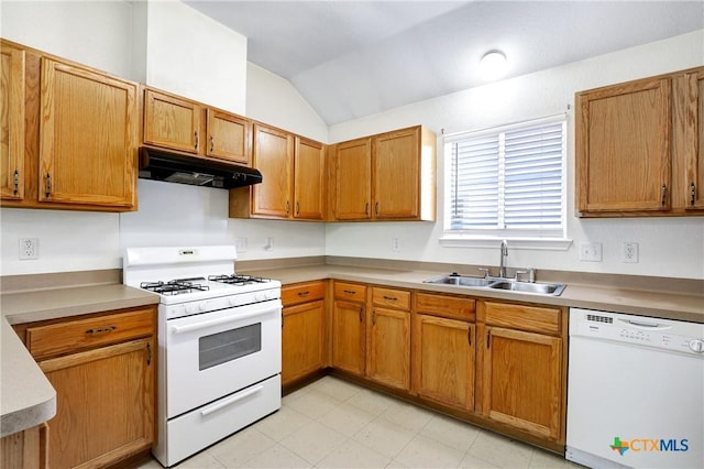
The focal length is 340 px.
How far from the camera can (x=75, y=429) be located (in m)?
1.61

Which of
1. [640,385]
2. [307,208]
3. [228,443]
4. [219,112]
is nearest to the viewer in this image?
[640,385]

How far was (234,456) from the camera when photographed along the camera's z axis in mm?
1951

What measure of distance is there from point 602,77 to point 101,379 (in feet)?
11.4

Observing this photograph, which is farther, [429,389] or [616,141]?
[429,389]

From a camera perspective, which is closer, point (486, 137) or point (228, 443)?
point (228, 443)

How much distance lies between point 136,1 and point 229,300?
2.08 m

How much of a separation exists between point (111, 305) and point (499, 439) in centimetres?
235

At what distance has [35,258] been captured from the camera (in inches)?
76.7

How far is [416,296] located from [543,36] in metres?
1.98

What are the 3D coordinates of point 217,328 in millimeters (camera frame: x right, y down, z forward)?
(-802, 560, 2045)

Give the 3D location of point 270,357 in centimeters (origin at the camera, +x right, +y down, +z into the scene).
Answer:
(-56, 85, 237)

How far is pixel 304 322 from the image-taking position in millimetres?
2764

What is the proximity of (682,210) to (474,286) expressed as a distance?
1.19 metres

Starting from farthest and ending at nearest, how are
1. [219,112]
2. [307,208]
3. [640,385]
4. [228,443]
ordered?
[307,208] → [219,112] → [228,443] → [640,385]

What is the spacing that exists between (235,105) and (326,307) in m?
1.81

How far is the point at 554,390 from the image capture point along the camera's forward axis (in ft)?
6.34

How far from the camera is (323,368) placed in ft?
9.86

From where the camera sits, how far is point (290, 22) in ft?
8.27

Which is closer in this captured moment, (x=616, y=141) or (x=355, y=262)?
(x=616, y=141)

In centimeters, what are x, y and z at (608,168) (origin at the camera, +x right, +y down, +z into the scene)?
(151, -38, 202)

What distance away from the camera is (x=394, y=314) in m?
2.60

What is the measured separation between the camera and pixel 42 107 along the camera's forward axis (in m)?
1.73
